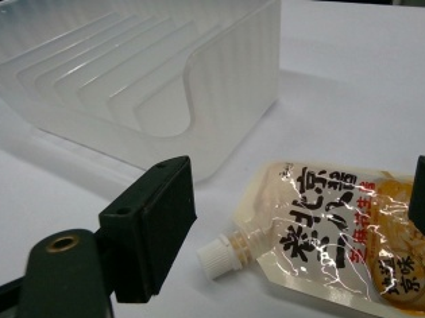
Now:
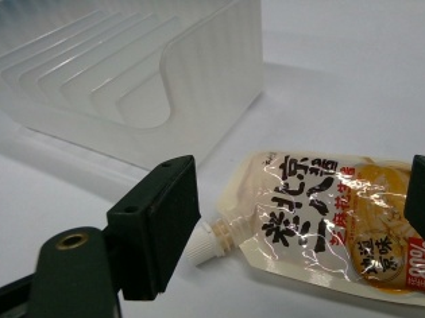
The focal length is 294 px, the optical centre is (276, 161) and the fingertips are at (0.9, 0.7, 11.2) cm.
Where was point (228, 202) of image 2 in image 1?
[244, 213]
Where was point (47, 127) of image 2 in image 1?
[60, 129]
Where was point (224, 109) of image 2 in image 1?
[241, 118]
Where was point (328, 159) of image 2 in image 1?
[347, 173]
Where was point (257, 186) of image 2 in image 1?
[274, 198]
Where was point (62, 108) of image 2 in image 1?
[78, 112]
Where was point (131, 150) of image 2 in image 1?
[146, 156]
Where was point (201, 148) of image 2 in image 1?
[217, 157]
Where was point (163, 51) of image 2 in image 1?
[188, 60]
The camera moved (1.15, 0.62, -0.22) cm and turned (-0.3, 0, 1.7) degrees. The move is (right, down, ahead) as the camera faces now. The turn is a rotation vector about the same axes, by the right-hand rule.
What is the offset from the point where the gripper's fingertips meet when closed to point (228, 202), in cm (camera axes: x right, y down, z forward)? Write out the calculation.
Same point in image 1: (244, 213)
Lens distortion: small
With the camera's turn undone = (244, 213) rotated by (0.3, 0, -1.7) degrees = (246, 212)
Shift in x = 246 - 228 = 18 px
Pixels from centre = 246 - 276 = -30 px
Depth = (focal length × move right - pixels from centre × move ahead) / shift = (294 × 1.15 - (-30) × (-0.22)) / 18 = (338.1 - 6.6) / 18 = 331.5 / 18 = 18.4 cm
Right of the camera = (x - centre x) × depth / focal length = (228 - 276) × 18.4 / 294 = -3.0 cm
Down from the camera = (y - centre y) × depth / focal length = (202 - 161) × 18.4 / 294 = 2.6 cm
Offset = (right, down, depth) - fingertips = (-3.0, 2.6, 18.4) - (0.9, 0.7, 11.2) = (-3.9, 1.9, 7.2) cm
Would the fingertips close on that exact spot? no
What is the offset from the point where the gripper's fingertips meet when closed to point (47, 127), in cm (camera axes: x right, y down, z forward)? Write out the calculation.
Same point in image 1: (60, 129)
Lens distortion: small
With the camera's turn undone = (60, 129) rotated by (0.3, 0, -1.7) degrees = (59, 134)
Shift in x = 59 - 47 = 12 px
Pixels from centre = 59 - 276 = -217 px
Depth = (focal length × move right - pixels from centre × move ahead) / shift = (294 × 1.15 - (-217) × (-0.22)) / 12 = (338.1 - 47.74) / 12 = 290.36 / 12 = 24.2 cm
Right of the camera ≈ -19.0 cm
Down from the camera ≈ -2.8 cm
Offset = (right, down, depth) - fingertips = (-19.0, -2.8, 24.2) - (0.9, 0.7, 11.2) = (-19.9, -3.5, 13.0) cm
Would the fingertips close on that exact spot? no
